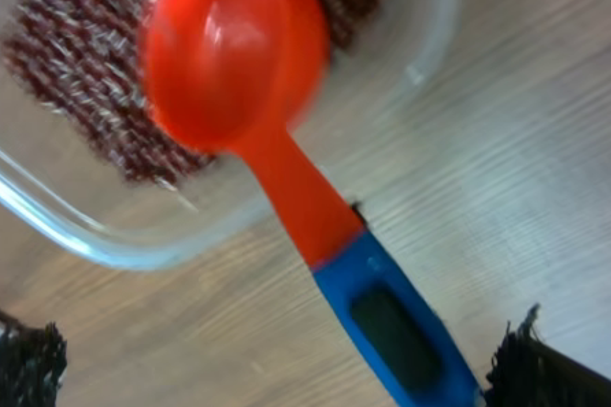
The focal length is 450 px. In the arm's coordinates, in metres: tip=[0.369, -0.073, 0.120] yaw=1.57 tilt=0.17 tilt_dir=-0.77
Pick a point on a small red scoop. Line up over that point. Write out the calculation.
Small red scoop: pixel (236, 36)
Spot straight below the gripper: (299, 242)
Error right in the picture ≈ -0.022 m
Error up in the picture ≈ 0.050 m
Picture right, in the arm's axes = (cos(yaw), sin(yaw)) = (cos(1.57), sin(1.57)) = (0.001, 1.000)
Picture up, in the arm's axes = (-sin(yaw), cos(yaw)) = (-1.000, 0.001)
Move = error right × picture right + error up × picture up = -0.022 × (0.001, 1.000) + 0.050 × (-1.000, 0.001) = (-0.050, -0.022) m
New position = tip + move = (0.369, -0.073) + (-0.050, -0.022) = (0.319, -0.095) m
Distance to move = √((-0.050)² + (-0.022)²) = 0.055 m
Lined up already (within 0.02 m)? 0.055 ≥ 0.02, so no
